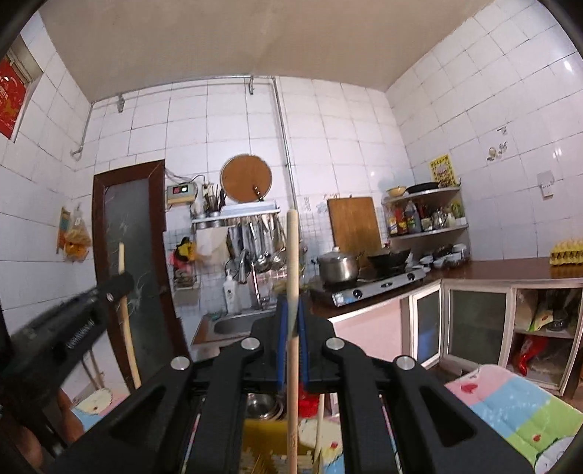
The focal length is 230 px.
depth reading for point (358, 333) ... 3.7 ft
depth reading for point (106, 170) ... 4.2 ft
point (247, 191) distance from point (358, 333) ... 3.8 ft
point (473, 340) depth ... 3.3 ft
point (165, 196) depth estimate ... 4.6 ft
viewer distance to point (218, 156) ... 5.1 ft
viewer distance to point (97, 185) ... 4.2 ft
measured distance point (218, 156) to point (473, 340) ... 7.2 ft
